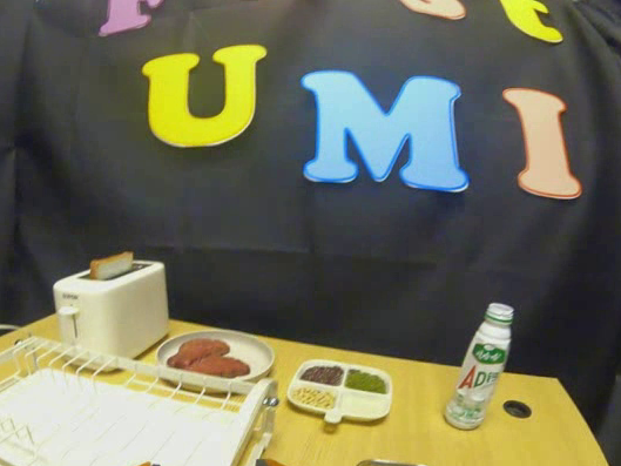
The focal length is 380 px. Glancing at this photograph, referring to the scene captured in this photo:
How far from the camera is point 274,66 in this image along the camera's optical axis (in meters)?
0.811

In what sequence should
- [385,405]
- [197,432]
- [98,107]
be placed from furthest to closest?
[98,107]
[385,405]
[197,432]

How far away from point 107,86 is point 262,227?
605 millimetres

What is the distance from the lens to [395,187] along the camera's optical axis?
80.5 cm

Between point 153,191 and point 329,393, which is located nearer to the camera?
point 329,393

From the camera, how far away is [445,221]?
0.795m

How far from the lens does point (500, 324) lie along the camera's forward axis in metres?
0.455

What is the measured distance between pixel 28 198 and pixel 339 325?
953mm

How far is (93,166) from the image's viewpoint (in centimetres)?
87.7

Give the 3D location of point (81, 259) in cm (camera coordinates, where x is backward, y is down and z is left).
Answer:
(-90.3, 6.1, 60.8)

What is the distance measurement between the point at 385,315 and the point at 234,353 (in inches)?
14.03

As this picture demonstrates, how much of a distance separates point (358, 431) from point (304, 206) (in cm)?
53.5

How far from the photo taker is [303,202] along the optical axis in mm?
831

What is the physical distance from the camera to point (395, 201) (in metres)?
0.807

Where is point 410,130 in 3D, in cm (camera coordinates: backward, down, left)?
(-78.7, -25.6, -22.1)

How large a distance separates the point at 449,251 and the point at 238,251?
46.4cm

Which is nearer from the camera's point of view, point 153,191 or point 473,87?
point 473,87

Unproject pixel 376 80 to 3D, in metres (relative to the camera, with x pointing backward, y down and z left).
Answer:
(-0.786, -0.390, -0.162)

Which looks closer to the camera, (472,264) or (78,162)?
(472,264)

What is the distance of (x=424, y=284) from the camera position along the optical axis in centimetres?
81.1

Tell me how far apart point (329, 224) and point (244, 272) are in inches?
8.97

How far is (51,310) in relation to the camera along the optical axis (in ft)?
2.979

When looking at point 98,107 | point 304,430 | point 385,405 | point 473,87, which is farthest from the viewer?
point 98,107
